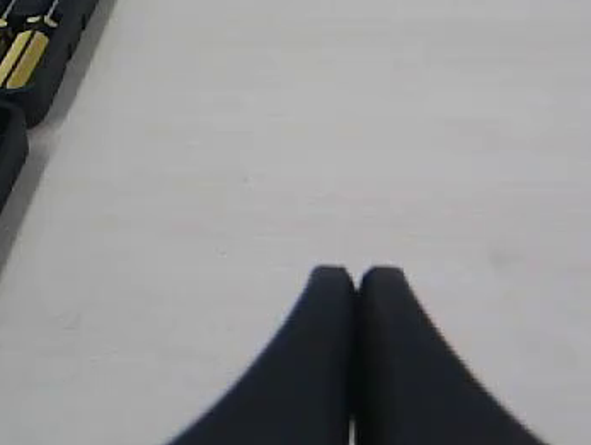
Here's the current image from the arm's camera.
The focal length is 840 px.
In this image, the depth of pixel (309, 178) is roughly 42 centimetres.
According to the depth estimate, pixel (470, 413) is 8 centimetres from the camera.
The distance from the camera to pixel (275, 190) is 42 centimetres.
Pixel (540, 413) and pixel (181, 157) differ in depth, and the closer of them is pixel (540, 413).
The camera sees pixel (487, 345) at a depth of 34 centimetres.
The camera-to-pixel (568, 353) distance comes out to 33 centimetres.
